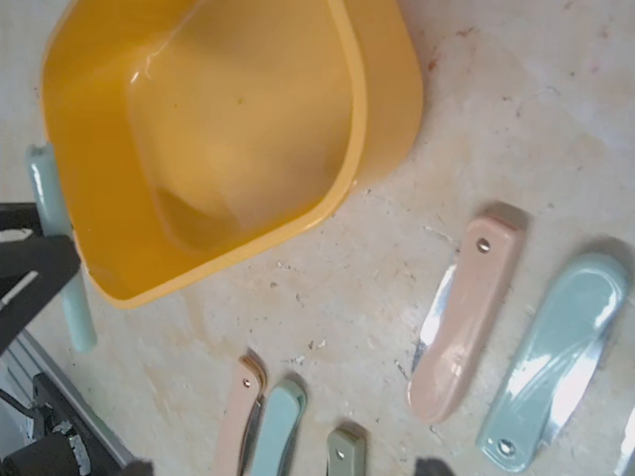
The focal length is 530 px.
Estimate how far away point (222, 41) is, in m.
0.318
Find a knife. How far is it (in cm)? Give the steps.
Position in the image: (469, 294)
Endpoints: (420, 418), (499, 219)
Size in the image = sqrt((499 - 420)**2 + (418 - 219)**2) = 214 px
Physical size ~ 9.7 cm
Distance from the camera = focal length * physical size / size in the image = 530 * 9.7 / 214 = 24.0 cm
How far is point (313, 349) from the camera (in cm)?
30.2
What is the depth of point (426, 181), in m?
0.240
